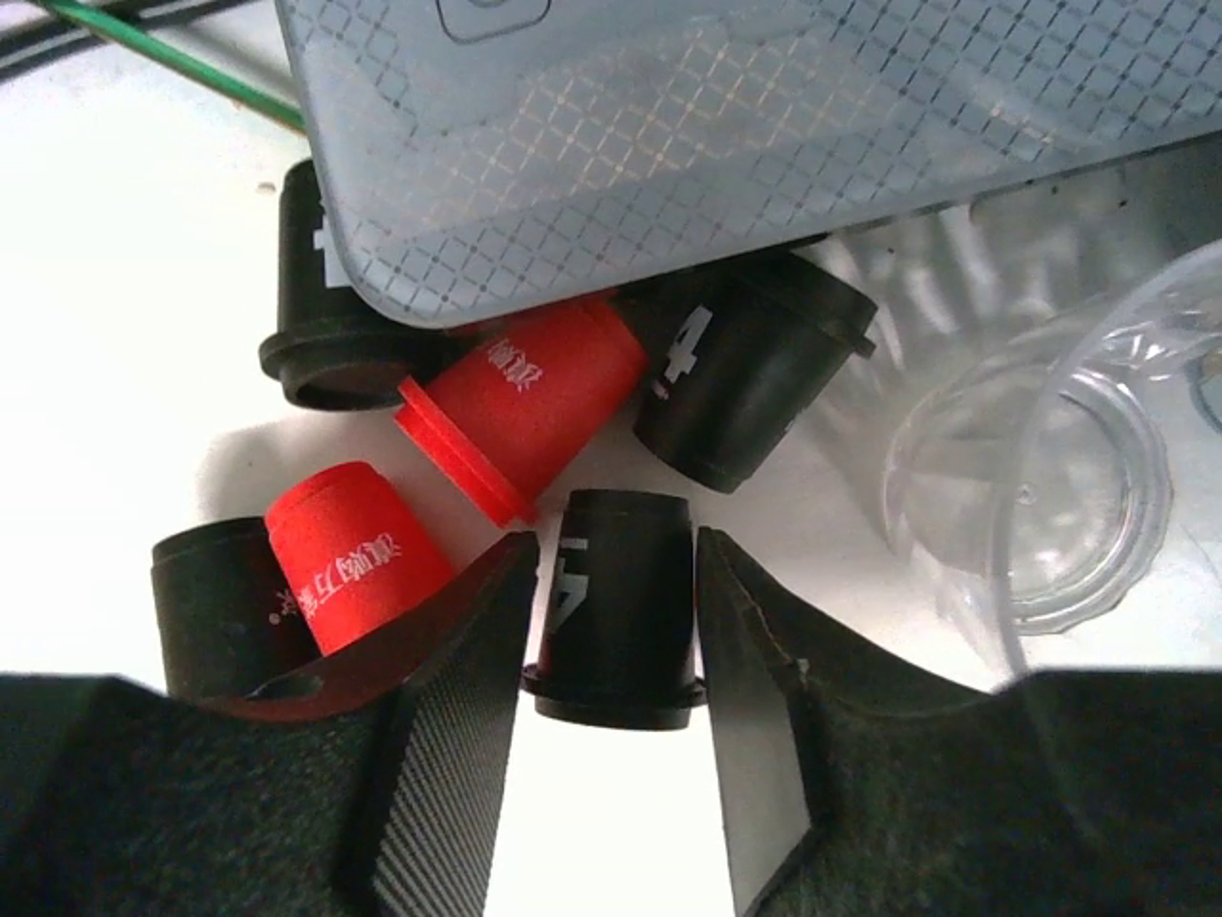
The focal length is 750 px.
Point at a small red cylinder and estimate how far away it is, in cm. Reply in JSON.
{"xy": [358, 558], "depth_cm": 13.6}
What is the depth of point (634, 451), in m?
0.160
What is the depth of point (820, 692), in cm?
7.0
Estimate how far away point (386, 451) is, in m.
0.163
